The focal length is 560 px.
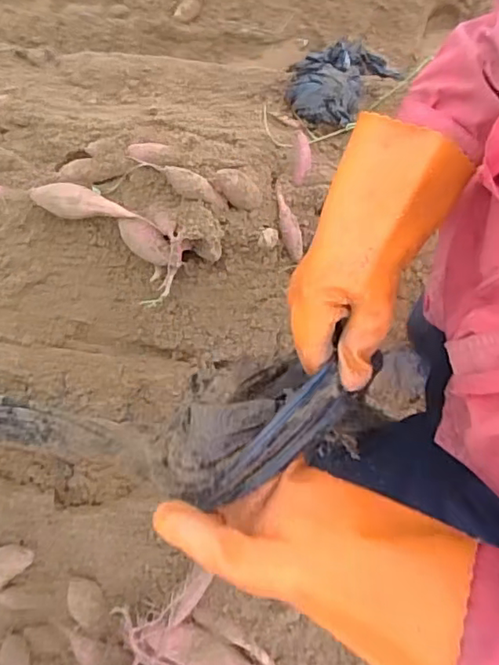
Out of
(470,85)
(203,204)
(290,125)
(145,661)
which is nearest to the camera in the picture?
(470,85)

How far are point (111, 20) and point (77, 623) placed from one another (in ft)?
4.565

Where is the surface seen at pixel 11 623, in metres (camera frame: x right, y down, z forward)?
(-0.439, 0.502, 1.127)

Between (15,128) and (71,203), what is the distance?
24.8 cm

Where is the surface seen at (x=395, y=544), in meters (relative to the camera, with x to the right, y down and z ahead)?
(0.090, 0.126, 0.401)

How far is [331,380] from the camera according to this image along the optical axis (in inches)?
17.68

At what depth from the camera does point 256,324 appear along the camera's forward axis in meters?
1.247

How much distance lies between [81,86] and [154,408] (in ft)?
2.685

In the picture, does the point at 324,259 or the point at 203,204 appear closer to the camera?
the point at 324,259

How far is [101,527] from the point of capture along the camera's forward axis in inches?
43.73

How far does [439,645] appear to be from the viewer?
1.228 ft

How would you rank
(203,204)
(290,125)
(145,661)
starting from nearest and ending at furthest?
1. (145,661)
2. (203,204)
3. (290,125)

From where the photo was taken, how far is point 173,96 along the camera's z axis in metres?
1.308

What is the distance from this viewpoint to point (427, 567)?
39.1 cm

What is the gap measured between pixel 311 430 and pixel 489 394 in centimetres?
13.7

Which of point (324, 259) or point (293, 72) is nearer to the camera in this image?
point (324, 259)

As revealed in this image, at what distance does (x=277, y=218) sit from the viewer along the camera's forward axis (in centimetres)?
123.7

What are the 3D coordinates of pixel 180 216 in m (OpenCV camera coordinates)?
(-0.145, -0.249, 1.117)

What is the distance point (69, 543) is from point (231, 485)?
0.777 metres

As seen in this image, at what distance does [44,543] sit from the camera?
1.120 m

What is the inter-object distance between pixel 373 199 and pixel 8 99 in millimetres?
1096

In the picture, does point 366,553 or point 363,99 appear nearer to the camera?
point 366,553

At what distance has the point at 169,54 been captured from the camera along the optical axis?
4.641 ft
